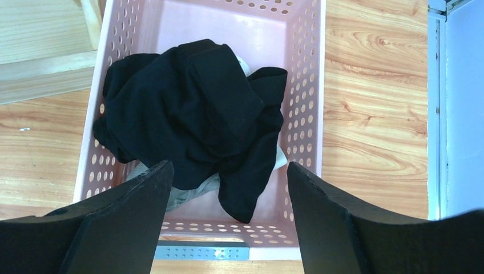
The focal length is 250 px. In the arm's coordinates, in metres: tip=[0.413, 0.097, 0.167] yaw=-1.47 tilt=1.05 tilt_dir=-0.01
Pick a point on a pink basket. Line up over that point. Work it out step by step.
Pink basket: at (269, 28)
Spot straight below the gripper: (214, 172)
Error right in the picture ≈ 0.074 m
Error up in the picture ≈ 0.194 m
Picture right, in the arm's axes = (cos(yaw), sin(yaw)) = (cos(-1.47), sin(-1.47)) = (0.101, -0.995)
Picture up, in the arm's axes = (-sin(yaw), cos(yaw)) = (0.995, 0.101)
Move = error right · picture right + error up · picture up = 0.074 · (0.101, -0.995) + 0.194 · (0.995, 0.101) = (0.201, -0.054) m
Goal = tip + move = (0.413, 0.097) + (0.201, -0.054) = (0.614, 0.043) m
Distance to move = √(0.201² + (-0.054)²) = 0.208 m
Lined up already (within 0.02 m)? 0.208 ≥ 0.02, so no
